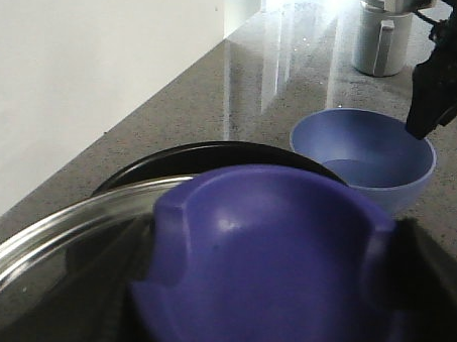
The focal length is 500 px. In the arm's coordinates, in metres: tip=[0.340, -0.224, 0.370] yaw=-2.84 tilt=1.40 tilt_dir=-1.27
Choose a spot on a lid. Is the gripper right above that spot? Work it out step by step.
Lid: at (34, 299)
Where the gripper would land: (277, 257)
Gap right in the picture ≈ -0.037 m
Gap up in the picture ≈ -0.031 m
Picture right, in the arm's axes = (cos(yaw), sin(yaw)) = (cos(-2.84), sin(-2.84)) = (-0.955, -0.297)
Picture up, in the arm's axes = (-sin(yaw), cos(yaw)) = (0.297, -0.955)
Move = gap right * picture right + gap up * picture up = -0.037 * (-0.955, -0.297) + (-0.031) * (0.297, -0.955) = (0.026, 0.041) m
New position = tip + move = (0.340, -0.224) + (0.026, 0.041) = (0.366, -0.183) m
Length of the move = sqrt(0.026^2 + 0.041^2) = 0.049 m
Lined up (within 0.02 m)? 0.049 >= 0.02, so no
